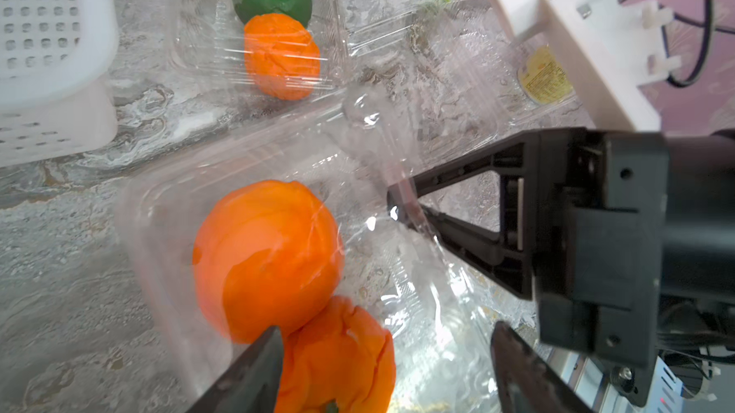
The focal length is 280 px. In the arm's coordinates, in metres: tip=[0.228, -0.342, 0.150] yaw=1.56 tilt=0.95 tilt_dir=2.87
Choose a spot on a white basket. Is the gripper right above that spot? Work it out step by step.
White basket: at (74, 48)
Spot straight below the gripper: (355, 330)
Gap right in the picture ≈ -0.143 m
Gap up in the picture ≈ 0.112 m
Picture right, in the arm's axes = (cos(yaw), sin(yaw)) = (cos(1.56), sin(1.56)) = (0.011, 1.000)
Picture up, in the arm's axes = (-sin(yaw), cos(yaw)) = (-1.000, 0.011)
Move = gap right × picture right + gap up × picture up = -0.143 × (0.011, 1.000) + 0.112 × (-1.000, 0.011) = (-0.114, -0.142) m
New position = tip + move = (0.228, -0.342) + (-0.114, -0.142) = (0.114, -0.484) m
Length of the move = √((-0.114)² + (-0.142)²) = 0.182 m
Lined up (within 0.02 m)? 0.182 ≥ 0.02, so no
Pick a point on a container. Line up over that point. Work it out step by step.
Container: at (329, 146)
Spot straight below the gripper: (355, 330)
Gap right in the picture ≈ -0.011 m
Gap up in the picture ≈ 0.148 m
Picture right, in the arm's axes = (cos(yaw), sin(yaw)) = (cos(1.56), sin(1.56)) = (0.011, 1.000)
Picture up, in the arm's axes = (-sin(yaw), cos(yaw)) = (-1.000, 0.011)
Move = gap right × picture right + gap up × picture up = -0.011 × (0.011, 1.000) + 0.148 × (-1.000, 0.011) = (-0.148, -0.009) m
New position = tip + move = (0.228, -0.342) + (-0.148, -0.009) = (0.080, -0.351) m
Length of the move = √((-0.148)² + (-0.009)²) = 0.148 m
Lined up already (within 0.02 m)? 0.148 ≥ 0.02, so no
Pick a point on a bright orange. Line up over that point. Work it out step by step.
Bright orange: at (269, 254)
Spot straight below the gripper: (355, 330)
Gap right in the picture ≈ -0.044 m
Gap up in the picture ≈ 0.030 m
Picture right, in the arm's axes = (cos(yaw), sin(yaw)) = (cos(1.56), sin(1.56)) = (0.011, 1.000)
Picture up, in the arm's axes = (-sin(yaw), cos(yaw)) = (-1.000, 0.011)
Move = gap right × picture right + gap up × picture up = -0.044 × (0.011, 1.000) + 0.030 × (-1.000, 0.011) = (-0.030, -0.044) m
New position = tip + move = (0.228, -0.342) + (-0.030, -0.044) = (0.198, -0.386) m
Length of the move = √((-0.030)² + (-0.044)²) = 0.053 m
Lined up already (within 0.02 m)? 0.053 ≥ 0.02, so no
